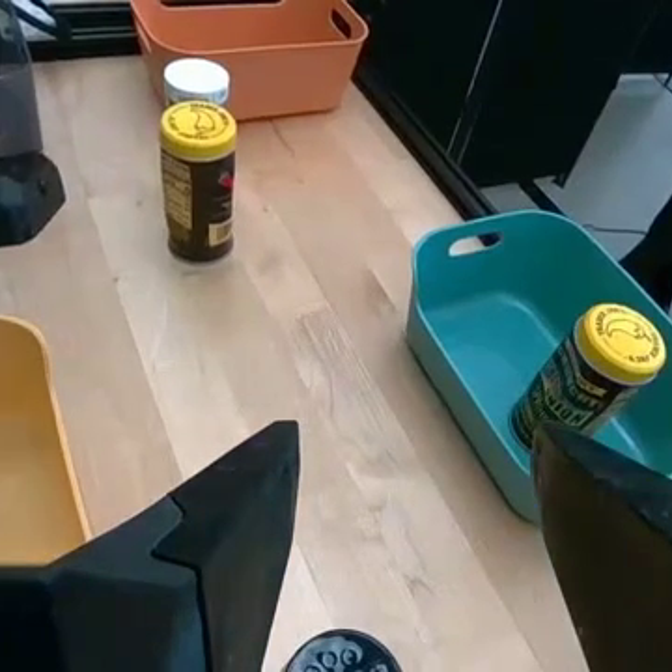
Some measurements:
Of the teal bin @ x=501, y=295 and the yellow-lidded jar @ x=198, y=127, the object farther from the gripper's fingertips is the teal bin.
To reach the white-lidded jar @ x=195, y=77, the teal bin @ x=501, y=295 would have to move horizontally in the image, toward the left.
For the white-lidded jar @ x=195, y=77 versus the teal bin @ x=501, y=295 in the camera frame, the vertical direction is up.
